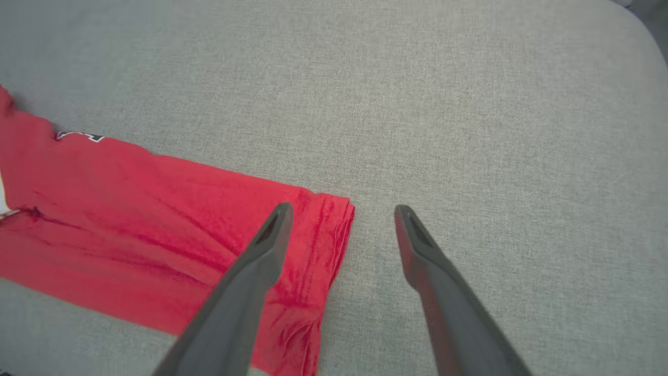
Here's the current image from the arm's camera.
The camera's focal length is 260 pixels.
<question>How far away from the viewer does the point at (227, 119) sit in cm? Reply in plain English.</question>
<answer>Approximately 22.9 centimetres.</answer>
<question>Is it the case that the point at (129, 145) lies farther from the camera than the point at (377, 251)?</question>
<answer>yes</answer>
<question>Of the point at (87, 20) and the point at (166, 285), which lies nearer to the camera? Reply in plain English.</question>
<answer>The point at (166, 285) sits closer.</answer>
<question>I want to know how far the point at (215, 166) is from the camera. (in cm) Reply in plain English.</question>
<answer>I'd estimate 20.9 centimetres.</answer>
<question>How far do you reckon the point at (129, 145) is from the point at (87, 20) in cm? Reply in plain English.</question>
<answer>24.2 centimetres</answer>
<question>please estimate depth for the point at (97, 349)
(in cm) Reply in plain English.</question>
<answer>Estimated at 19.3 centimetres.</answer>
